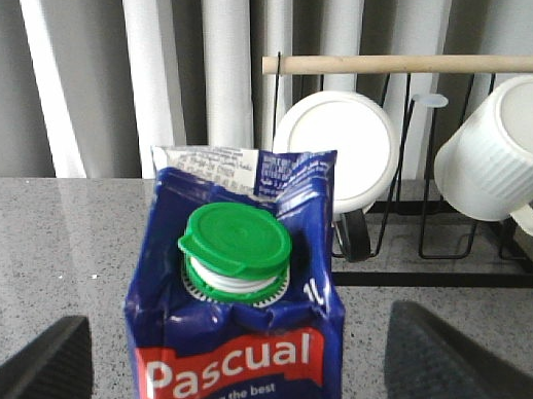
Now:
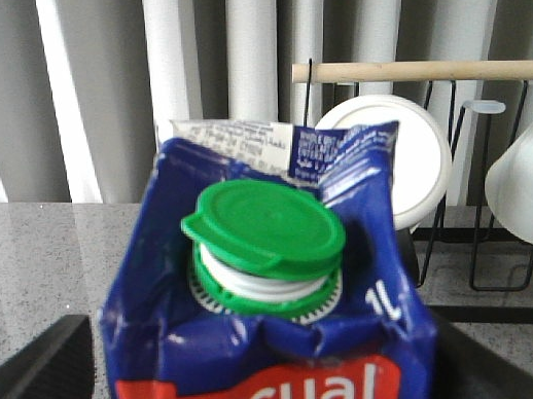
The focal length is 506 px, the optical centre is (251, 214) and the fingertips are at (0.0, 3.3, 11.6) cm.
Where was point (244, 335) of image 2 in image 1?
[221, 316]
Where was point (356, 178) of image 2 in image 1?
[302, 198]
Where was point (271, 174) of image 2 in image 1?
[240, 193]
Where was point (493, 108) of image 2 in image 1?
[437, 102]
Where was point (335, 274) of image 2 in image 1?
[285, 271]
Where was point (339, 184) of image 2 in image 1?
[290, 201]
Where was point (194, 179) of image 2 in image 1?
[184, 199]
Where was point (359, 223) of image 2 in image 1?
[303, 233]
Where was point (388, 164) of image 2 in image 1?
[325, 189]
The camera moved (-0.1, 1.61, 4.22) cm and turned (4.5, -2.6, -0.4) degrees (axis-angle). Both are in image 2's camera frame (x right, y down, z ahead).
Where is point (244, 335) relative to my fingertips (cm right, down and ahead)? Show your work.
Match in image 1: (221, 316)
Lens distortion: small
With the camera's turn undone = (221, 316) rotated by (-4.5, 2.6, 0.4) degrees = (243, 358)
Disparity in y = 358 − 335 = 23 px
Pixels from centre = 358 − 214 = 144 px
Depth = (focal length × move down − pixels from centre × move ahead) ÷ disparity = (506 × 1.61 − 144 × 4.22) ÷ 23 = (814.66 − 607.68) ÷ 23 = 206.98 ÷ 23 = 9.0 cm
Right of the camera = (x − centre x) × depth ÷ focal length = (244 − 251) × 9.0 ÷ 506 = -0.1 cm
Down from the camera = (y − centre y) × depth ÷ focal length = (335 − 214) × 9.0 ÷ 506 = 2.2 cm
From the fingertips = (right, down, depth) − fingertips = (-0.1, 2.2, 9.0) − (0.0, 3.3, 11.6) = (-0.1, -1.1, -2.6) cm
Is that point where the fingertips would close? no
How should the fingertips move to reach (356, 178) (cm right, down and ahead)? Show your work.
Match in image 1: (302, 198)
Lens distortion: small
With the camera's turn undone = (302, 198) rotated by (-4.5, 2.6, 0.4) degrees = (325, 238)
Disparity in y = 238 − 178 = 60 px
Pixels from centre = 238 − 214 = 24 px
Depth = (focal length × move down − pixels from centre × move ahead) ÷ disparity = (506 × 1.61 − 24 × 4.22) ÷ 60 = (814.66 − 101.28) ÷ 60 = 713.38 ÷ 60 = 11.9 cm
Right of the camera = (x − centre x) × depth ÷ focal length = (356 − 251) × 11.9 ÷ 506 = 2.5 cm
Down from the camera = (y − centre y) × depth ÷ focal length = (178 − 214) × 11.9 ÷ 506 = -0.8 cm
From the fingertips = (right, down, depth) − fingertips = (2.5, -0.8, 11.9) − (0.0, 3.3, 11.6) = (2.5, -4.1, 0.3) cm
Is that point where the fingertips would close? no
